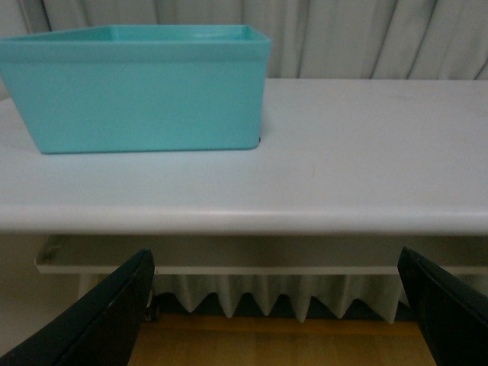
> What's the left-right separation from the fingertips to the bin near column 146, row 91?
Left 4 inches.
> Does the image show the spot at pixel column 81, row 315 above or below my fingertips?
Below.
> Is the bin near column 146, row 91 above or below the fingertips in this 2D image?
Above.
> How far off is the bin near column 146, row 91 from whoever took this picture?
Around 12 inches.
